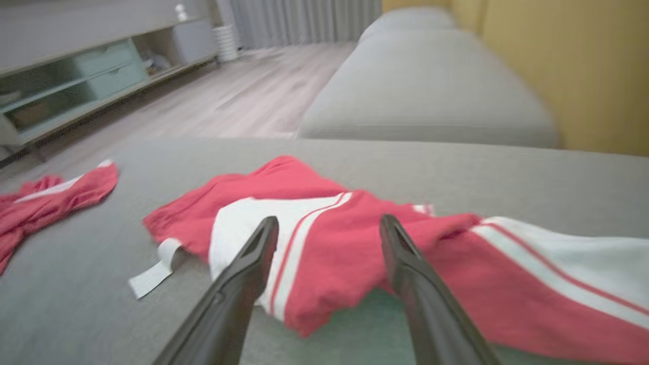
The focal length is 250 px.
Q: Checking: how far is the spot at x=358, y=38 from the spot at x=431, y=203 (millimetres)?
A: roughly 3640 mm
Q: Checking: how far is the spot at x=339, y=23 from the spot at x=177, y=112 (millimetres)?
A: roughly 2454 mm
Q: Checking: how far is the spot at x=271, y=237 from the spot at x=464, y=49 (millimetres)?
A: roughly 1059 mm
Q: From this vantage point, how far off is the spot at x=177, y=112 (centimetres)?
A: roughly 182.3 cm
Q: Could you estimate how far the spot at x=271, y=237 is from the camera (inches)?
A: roughly 3.9 in
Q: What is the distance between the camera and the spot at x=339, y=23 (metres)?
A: roughly 3.139 m
